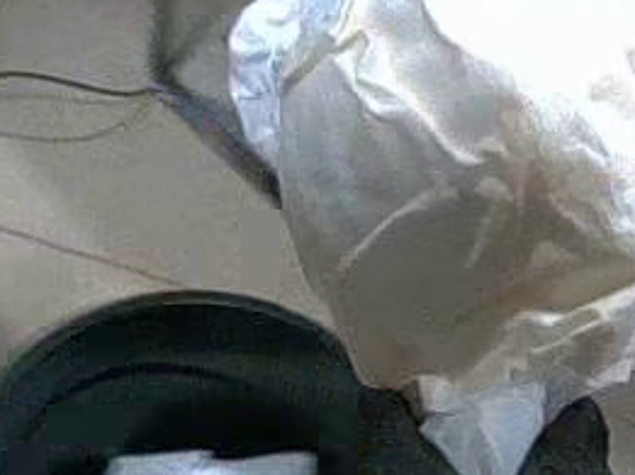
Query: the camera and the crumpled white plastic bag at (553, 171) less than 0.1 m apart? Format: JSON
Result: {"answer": true}
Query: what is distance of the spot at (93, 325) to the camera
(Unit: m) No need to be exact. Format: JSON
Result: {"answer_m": 0.56}
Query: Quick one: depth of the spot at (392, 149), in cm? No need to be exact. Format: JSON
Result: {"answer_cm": 8}
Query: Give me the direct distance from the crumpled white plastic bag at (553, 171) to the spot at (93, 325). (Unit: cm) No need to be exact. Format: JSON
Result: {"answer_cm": 51}
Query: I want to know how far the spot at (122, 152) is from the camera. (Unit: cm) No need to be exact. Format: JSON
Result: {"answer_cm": 98}
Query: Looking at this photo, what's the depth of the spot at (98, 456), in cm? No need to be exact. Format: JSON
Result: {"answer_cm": 65}
